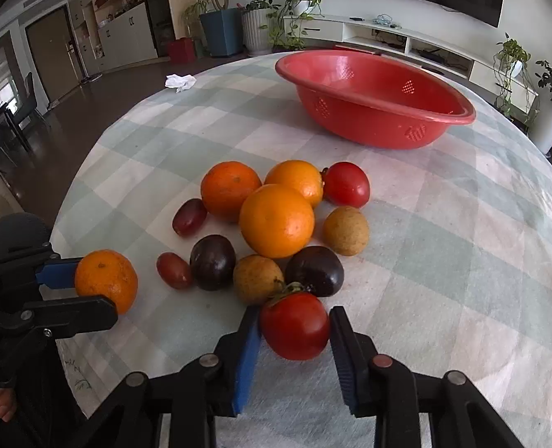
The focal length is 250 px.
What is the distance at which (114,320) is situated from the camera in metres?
0.10

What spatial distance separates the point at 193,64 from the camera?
85.68 inches

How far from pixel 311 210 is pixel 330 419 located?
4.01 inches

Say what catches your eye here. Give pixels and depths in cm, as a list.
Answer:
- red basin (376,102): 14.3 cm
- dark plum (314,271): 11.9 cm
- brown fruit (258,279): 11.9 cm
- checked tablecloth (458,232): 15.0 cm

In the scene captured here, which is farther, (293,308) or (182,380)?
(293,308)

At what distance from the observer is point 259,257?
0.13 meters

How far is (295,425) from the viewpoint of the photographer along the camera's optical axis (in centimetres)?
8.7

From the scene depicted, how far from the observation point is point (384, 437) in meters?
0.04

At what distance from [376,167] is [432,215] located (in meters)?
0.06

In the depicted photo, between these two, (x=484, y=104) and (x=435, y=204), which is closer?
(x=435, y=204)

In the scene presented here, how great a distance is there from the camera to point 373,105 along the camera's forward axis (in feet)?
0.47

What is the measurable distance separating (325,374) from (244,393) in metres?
0.05

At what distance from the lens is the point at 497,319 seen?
4.16 inches

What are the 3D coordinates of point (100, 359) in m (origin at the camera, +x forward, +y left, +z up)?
(0.107, 0.106, -0.075)

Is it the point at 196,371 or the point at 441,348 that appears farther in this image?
the point at 441,348

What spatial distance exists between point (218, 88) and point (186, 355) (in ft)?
1.10

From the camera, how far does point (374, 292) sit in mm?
130

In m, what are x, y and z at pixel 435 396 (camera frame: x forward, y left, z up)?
(0.054, -0.050, -0.053)
